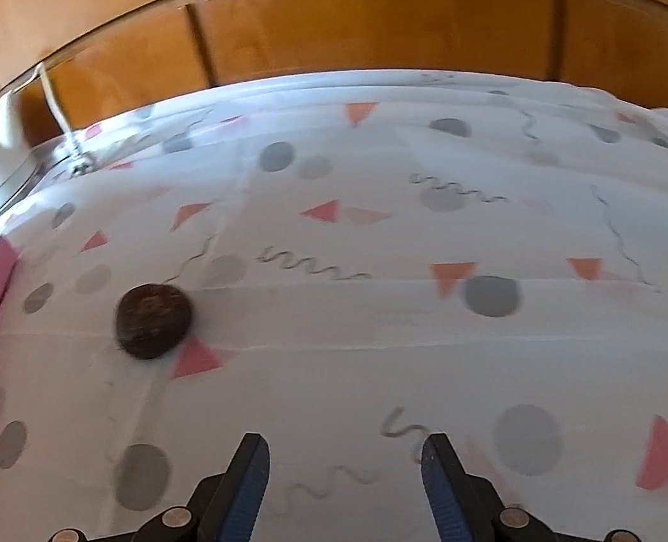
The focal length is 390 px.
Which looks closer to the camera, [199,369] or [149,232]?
[199,369]

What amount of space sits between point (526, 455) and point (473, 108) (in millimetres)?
258

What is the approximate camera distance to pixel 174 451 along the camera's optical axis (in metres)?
0.144

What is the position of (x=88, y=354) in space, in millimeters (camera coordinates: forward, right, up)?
(188, -141, -42)

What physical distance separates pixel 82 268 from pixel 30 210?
6.51 inches

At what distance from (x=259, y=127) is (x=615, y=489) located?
0.333m

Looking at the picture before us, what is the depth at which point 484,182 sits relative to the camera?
254 millimetres

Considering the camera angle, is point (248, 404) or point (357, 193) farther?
point (357, 193)

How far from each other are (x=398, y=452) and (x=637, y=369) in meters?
0.124

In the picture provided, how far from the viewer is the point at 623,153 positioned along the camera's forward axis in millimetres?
241

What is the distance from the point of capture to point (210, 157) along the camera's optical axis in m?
0.312

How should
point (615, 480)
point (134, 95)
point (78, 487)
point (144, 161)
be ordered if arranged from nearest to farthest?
point (615, 480) → point (78, 487) → point (144, 161) → point (134, 95)

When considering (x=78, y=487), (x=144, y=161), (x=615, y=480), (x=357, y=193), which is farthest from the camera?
(x=144, y=161)

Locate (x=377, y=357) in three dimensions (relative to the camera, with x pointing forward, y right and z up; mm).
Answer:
(168, 19, -38)

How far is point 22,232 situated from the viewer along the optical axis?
31.0cm

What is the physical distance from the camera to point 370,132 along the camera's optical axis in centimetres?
29.2

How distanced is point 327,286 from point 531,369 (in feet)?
0.357

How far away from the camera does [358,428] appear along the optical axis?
145mm

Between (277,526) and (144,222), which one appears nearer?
(277,526)

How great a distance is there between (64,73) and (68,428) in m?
0.491

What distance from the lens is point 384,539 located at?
0.110 m

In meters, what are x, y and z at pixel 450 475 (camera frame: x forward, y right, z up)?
(0.083, 0.029, -0.049)

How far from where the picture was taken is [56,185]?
1.060ft
